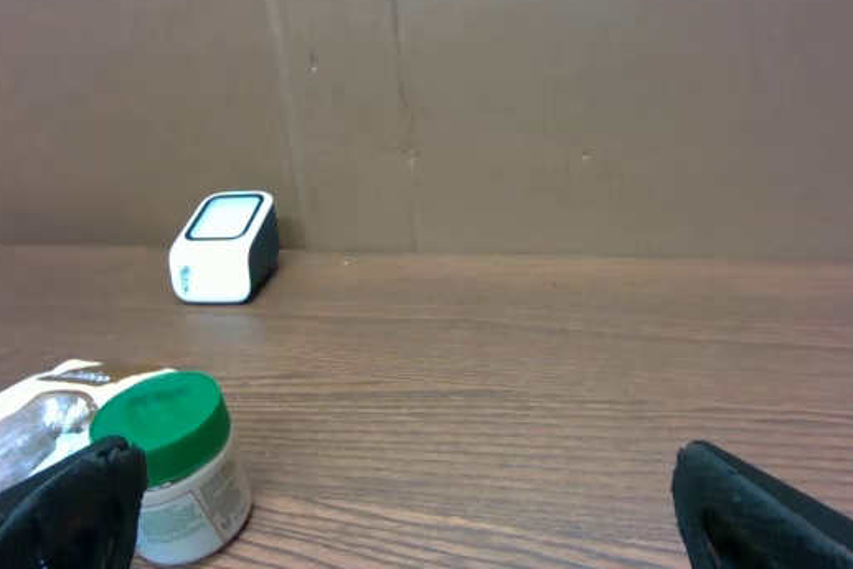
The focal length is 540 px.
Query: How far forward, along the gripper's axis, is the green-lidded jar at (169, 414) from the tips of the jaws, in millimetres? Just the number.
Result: 146
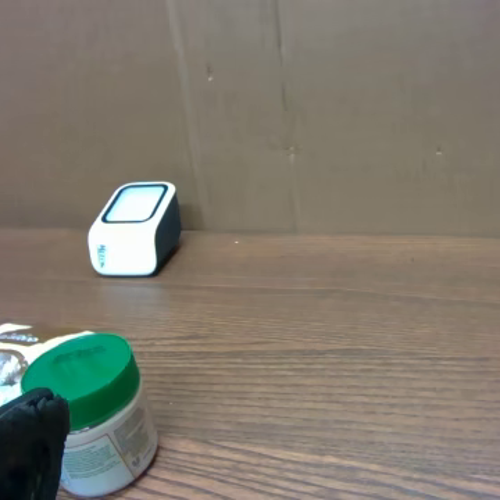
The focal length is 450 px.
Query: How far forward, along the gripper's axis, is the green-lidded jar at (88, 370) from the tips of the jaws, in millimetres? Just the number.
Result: 146
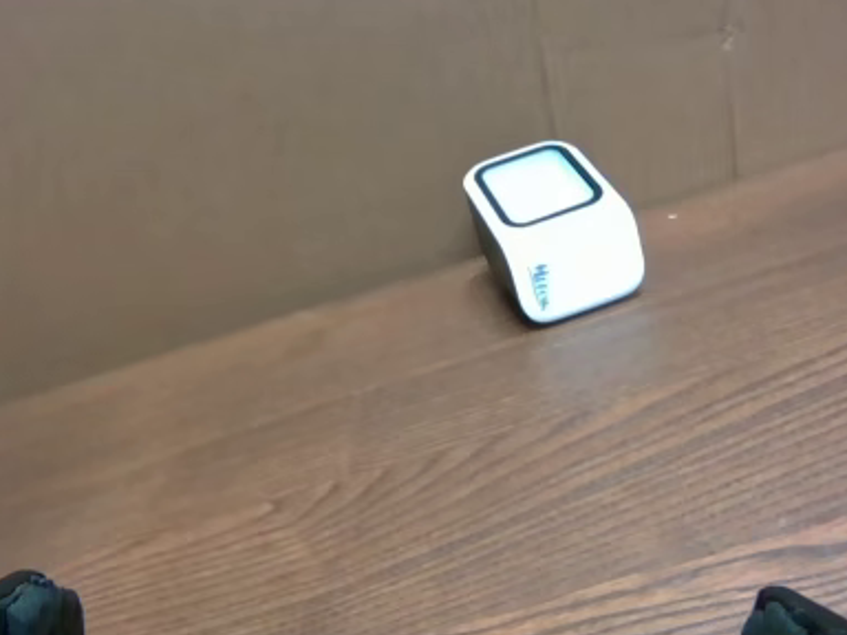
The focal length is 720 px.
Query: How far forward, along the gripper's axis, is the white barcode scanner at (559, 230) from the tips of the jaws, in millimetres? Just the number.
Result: 388
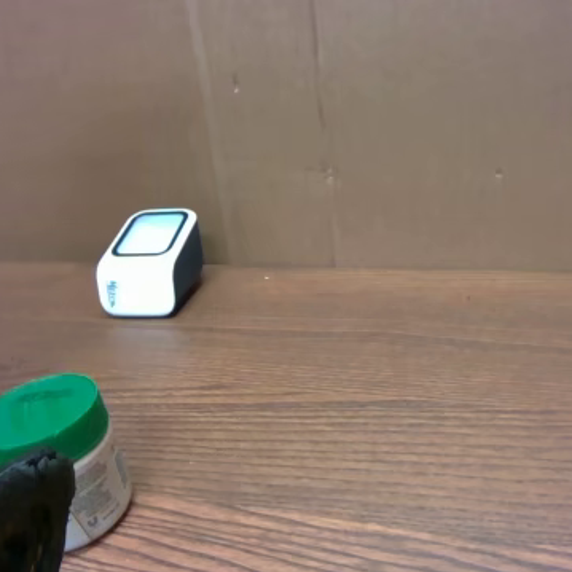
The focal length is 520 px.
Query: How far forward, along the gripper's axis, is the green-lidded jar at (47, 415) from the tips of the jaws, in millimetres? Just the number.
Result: 157
